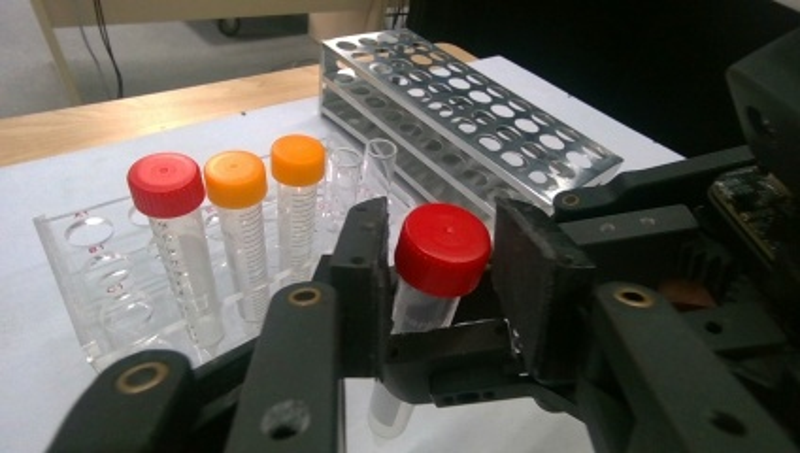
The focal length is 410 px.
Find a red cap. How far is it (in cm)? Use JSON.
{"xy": [442, 250], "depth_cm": 9.7}
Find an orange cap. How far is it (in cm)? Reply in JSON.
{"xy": [234, 170], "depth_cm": 14.0}
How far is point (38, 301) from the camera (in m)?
0.220
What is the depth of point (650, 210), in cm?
11.4
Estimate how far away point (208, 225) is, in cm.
19.1
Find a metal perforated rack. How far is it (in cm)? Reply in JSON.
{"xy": [493, 146], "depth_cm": 27.3}
